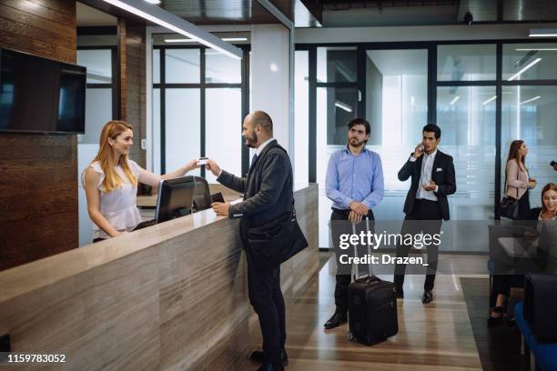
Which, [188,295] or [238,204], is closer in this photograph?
[188,295]

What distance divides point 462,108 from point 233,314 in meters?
5.57

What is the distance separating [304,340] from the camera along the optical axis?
453cm

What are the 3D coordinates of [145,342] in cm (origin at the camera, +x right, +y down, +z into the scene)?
(-51, 60, 245)

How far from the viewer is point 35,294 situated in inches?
68.1

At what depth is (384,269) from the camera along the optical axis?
24.6ft

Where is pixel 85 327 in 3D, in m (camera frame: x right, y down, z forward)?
(-0.60, 0.44, 2.00)

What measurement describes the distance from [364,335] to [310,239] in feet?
8.13

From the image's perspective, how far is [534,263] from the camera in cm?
453

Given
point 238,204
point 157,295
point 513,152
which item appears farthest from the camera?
point 513,152

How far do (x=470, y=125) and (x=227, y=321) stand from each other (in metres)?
5.67

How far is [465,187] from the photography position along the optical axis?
27.2ft

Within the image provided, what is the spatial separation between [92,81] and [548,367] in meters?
6.46

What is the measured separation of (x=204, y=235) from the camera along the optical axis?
314 centimetres

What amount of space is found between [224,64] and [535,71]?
12.9ft

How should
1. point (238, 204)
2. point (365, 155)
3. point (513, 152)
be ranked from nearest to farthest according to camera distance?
point (238, 204) → point (365, 155) → point (513, 152)

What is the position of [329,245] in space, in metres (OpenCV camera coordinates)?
(0.67, 0.81, 8.59)

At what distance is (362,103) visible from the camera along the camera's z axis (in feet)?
27.5

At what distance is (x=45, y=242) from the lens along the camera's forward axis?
18.7ft

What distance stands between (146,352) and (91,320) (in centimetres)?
49

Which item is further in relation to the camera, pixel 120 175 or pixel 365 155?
pixel 365 155

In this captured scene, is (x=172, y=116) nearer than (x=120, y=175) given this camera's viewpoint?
No

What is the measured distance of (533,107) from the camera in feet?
26.6
